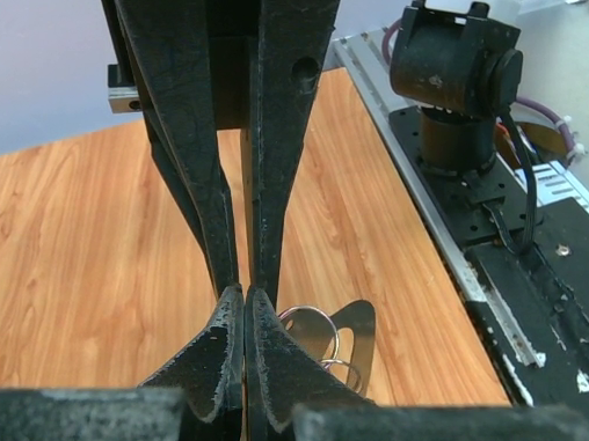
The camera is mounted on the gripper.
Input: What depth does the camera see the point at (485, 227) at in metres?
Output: 0.421
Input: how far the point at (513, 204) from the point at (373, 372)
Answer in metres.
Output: 0.190
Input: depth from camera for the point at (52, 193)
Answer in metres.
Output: 0.567
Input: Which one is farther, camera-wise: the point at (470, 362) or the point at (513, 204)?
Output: point at (513, 204)
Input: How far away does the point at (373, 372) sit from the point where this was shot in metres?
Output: 0.349
